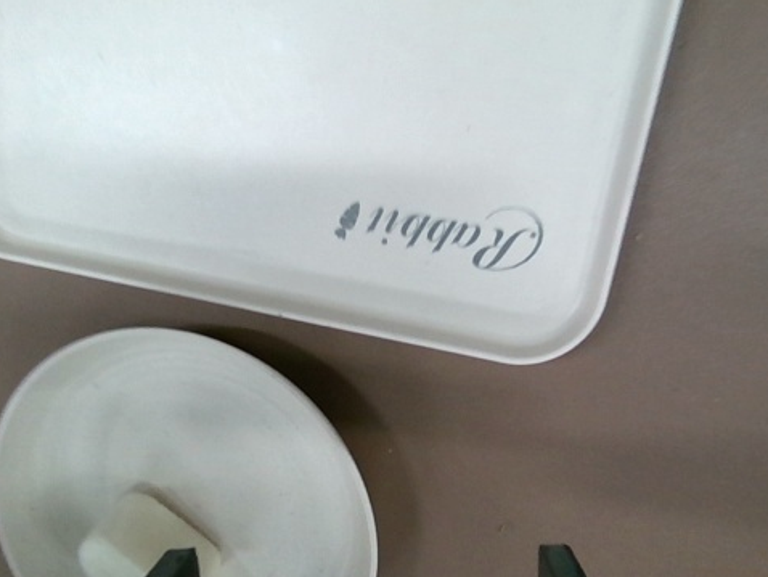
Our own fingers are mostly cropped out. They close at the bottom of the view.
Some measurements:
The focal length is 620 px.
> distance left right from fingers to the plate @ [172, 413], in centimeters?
10.5 cm left.
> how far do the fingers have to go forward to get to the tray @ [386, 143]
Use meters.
0.110 m.
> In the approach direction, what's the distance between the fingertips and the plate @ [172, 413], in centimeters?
14.5 cm.
